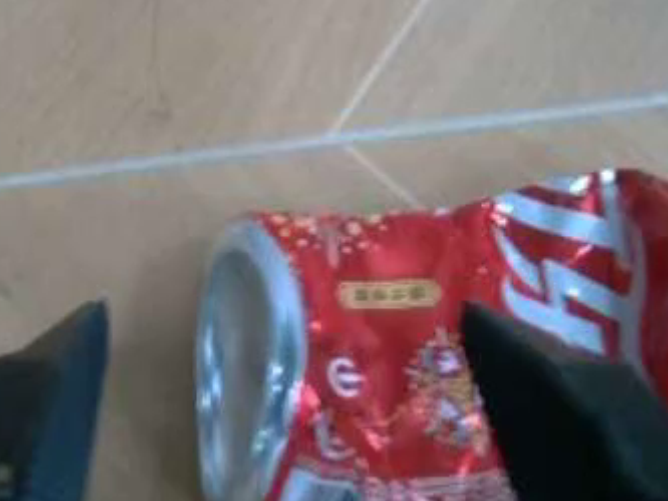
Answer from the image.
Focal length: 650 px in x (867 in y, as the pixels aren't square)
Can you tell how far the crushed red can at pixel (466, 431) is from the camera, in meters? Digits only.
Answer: 0.168
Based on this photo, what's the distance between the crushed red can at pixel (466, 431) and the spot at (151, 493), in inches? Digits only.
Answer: 3.5
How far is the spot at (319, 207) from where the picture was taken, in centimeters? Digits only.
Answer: 21.9
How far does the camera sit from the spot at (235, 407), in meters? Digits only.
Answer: 0.165
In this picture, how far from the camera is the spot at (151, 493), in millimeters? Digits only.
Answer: 180
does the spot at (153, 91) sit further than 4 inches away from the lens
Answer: Yes.
